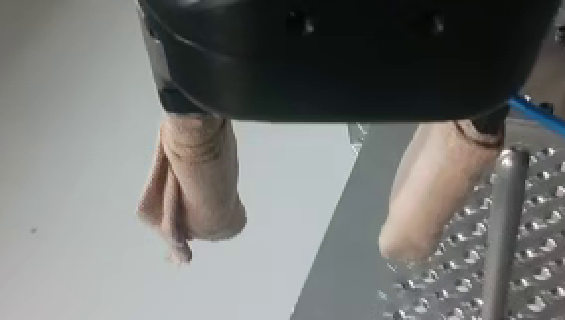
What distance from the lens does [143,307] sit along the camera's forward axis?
1.25 m

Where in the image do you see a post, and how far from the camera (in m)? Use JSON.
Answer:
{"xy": [500, 241], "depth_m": 0.258}

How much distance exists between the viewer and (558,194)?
384 millimetres

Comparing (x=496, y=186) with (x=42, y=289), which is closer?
(x=496, y=186)

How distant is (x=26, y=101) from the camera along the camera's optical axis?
1676mm

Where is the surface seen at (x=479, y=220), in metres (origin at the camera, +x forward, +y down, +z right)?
(0.380, 0.038, 0.125)

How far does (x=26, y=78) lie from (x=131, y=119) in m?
0.42

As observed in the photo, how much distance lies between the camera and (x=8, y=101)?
1.69m

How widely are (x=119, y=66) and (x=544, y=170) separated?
1.46 m

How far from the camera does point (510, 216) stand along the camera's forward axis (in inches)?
9.51

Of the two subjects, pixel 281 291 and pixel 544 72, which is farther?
pixel 281 291

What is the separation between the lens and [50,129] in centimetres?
158.6

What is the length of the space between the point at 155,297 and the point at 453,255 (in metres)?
0.99

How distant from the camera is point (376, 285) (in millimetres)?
367

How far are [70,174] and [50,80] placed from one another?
38.1 centimetres

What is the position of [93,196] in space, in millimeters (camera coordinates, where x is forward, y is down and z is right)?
(1418, 87, -445)

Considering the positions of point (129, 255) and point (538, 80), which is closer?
point (538, 80)

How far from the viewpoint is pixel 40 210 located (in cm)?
142.6
